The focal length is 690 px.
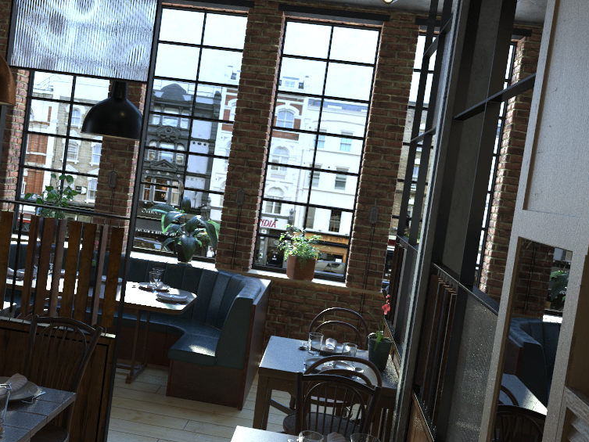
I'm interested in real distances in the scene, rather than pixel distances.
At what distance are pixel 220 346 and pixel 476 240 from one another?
290 centimetres

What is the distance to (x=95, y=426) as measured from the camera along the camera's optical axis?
3.38 meters

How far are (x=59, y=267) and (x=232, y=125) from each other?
3443 millimetres

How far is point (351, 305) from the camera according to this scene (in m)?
6.30

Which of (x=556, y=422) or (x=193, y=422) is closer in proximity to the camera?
(x=556, y=422)

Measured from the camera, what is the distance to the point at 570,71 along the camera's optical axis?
162 centimetres

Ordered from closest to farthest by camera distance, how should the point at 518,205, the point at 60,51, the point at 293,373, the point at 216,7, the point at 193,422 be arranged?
the point at 518,205 < the point at 60,51 < the point at 293,373 < the point at 193,422 < the point at 216,7

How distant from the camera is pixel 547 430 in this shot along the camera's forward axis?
143 cm

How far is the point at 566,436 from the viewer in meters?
1.34

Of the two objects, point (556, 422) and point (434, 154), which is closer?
point (556, 422)

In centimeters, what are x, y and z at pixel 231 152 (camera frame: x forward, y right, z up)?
(629, -58, 62)

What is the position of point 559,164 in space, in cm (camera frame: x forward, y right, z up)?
(161, 60, 13)

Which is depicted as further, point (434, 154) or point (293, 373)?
point (293, 373)

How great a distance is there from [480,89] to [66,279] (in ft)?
7.11

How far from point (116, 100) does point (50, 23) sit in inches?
75.2

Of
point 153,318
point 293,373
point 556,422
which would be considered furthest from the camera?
point 153,318

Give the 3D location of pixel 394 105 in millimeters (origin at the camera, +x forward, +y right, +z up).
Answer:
(6185, 881, 1029)

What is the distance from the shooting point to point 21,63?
131 inches

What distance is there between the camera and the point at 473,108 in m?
2.73

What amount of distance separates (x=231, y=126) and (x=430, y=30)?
7.73 feet

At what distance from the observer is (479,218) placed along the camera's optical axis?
2520 mm

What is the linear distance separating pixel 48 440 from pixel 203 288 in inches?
126

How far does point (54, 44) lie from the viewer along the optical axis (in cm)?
332
